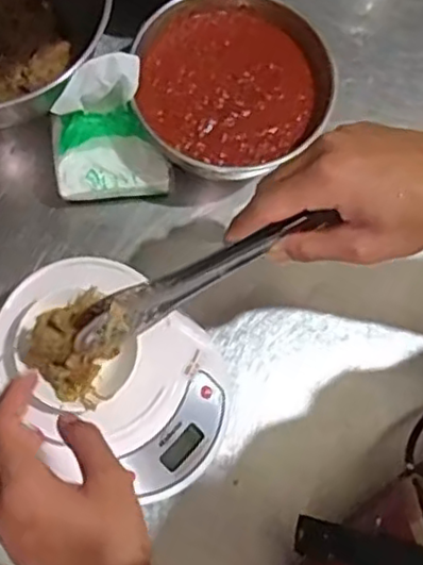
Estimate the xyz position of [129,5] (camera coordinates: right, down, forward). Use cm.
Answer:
(-7.7, -25.8, 64.4)

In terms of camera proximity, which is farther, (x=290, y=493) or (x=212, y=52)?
(x=290, y=493)

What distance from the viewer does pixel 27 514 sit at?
0.374 metres

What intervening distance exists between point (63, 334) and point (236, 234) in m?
0.134

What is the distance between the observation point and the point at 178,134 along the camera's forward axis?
22.40 inches

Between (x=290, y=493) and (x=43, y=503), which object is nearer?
(x=43, y=503)

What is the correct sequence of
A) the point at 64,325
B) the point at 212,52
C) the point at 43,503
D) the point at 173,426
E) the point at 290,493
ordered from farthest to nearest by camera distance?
the point at 290,493 → the point at 212,52 → the point at 173,426 → the point at 64,325 → the point at 43,503

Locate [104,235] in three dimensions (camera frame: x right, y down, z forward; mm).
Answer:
(-95, -42, 616)

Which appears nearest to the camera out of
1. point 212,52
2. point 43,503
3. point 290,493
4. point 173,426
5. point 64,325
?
point 43,503

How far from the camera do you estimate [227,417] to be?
1.842 ft

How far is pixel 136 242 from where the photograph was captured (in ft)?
2.027

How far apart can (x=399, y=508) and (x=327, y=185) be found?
0.203m

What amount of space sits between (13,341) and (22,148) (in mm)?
203

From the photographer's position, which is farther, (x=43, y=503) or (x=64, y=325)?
(x=64, y=325)

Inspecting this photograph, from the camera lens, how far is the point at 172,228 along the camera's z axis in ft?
2.035

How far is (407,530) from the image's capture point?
44.0 cm

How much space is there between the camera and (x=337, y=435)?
2.940ft

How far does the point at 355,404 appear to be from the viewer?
0.879 meters

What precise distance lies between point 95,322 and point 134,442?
12.0 cm

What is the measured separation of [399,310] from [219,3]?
0.374 meters

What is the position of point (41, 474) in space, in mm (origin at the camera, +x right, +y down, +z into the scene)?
(-94, 105, 386)

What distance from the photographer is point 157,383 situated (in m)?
0.532

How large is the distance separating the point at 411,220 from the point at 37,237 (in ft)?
1.108
